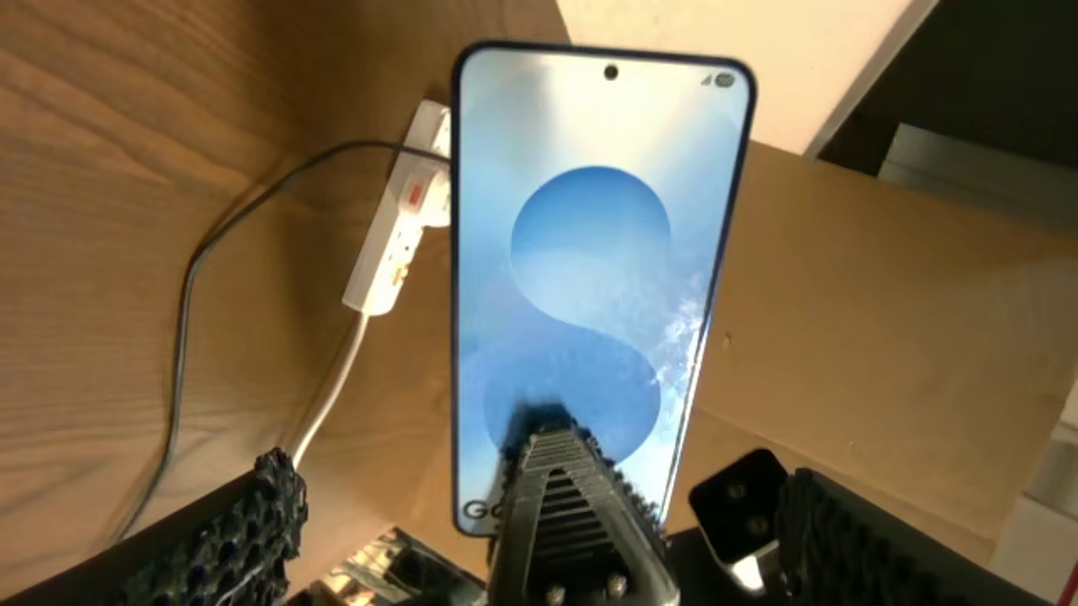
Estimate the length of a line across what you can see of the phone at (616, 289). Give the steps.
Actual size ≈ 7.4 cm
Endpoints: (454, 288), (715, 291)
Apparent size = √((715 - 454)² + (291 - 288)²) = 261 px
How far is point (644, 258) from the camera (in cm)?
15.0
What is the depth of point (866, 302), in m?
0.753
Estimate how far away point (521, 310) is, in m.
0.154
